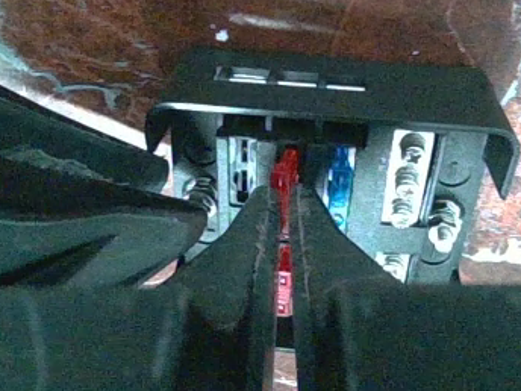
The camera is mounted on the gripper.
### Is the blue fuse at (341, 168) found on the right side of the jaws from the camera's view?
yes

